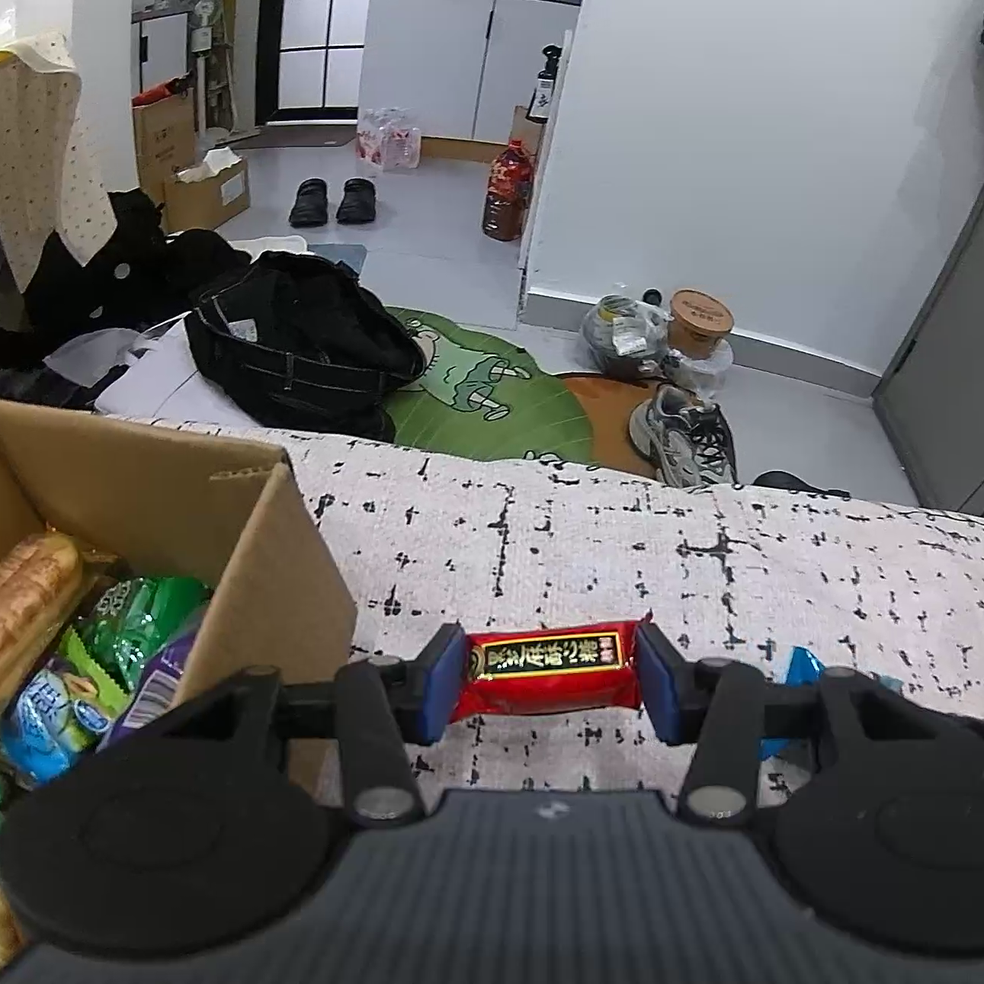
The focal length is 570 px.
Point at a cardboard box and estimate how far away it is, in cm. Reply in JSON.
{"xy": [212, 201], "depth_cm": 126.9}
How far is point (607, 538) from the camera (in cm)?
24.8
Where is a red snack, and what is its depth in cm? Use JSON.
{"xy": [538, 672], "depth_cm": 14.2}
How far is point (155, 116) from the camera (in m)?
1.008
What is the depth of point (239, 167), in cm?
131.2
